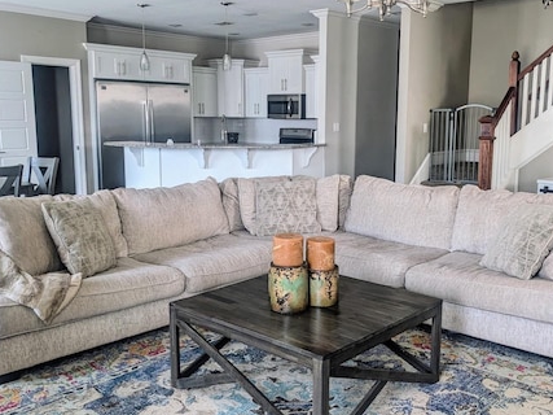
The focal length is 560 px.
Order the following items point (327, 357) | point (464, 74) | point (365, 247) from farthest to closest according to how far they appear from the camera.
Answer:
point (464, 74)
point (365, 247)
point (327, 357)

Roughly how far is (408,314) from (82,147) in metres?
6.36

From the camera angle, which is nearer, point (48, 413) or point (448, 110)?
point (48, 413)

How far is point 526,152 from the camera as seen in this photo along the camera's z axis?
6.01m

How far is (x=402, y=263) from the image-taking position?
354 centimetres

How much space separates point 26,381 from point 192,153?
13.0 ft

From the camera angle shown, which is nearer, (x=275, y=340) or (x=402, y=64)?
(x=275, y=340)

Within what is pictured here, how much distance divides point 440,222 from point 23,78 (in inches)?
221

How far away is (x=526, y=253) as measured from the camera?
313 centimetres

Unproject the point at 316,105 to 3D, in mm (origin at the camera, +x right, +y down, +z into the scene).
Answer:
(565, -1423, 7827)

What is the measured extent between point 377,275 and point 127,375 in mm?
1641

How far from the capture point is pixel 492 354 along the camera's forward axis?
315 cm

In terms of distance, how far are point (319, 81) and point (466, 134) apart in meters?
2.20

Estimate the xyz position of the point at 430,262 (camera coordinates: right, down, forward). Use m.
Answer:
(0.98, 0.35, 3.53)

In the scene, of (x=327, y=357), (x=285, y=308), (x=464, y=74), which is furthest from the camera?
(x=464, y=74)

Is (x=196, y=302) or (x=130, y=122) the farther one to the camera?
(x=130, y=122)

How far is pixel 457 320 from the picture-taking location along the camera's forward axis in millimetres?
3281

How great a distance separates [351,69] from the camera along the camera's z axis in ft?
24.3

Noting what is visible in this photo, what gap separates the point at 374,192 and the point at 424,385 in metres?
1.83

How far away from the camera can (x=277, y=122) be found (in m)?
9.46

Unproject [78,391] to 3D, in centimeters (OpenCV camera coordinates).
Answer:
(-96, 89, 280)

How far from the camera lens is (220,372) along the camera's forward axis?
286 cm

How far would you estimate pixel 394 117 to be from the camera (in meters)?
8.30
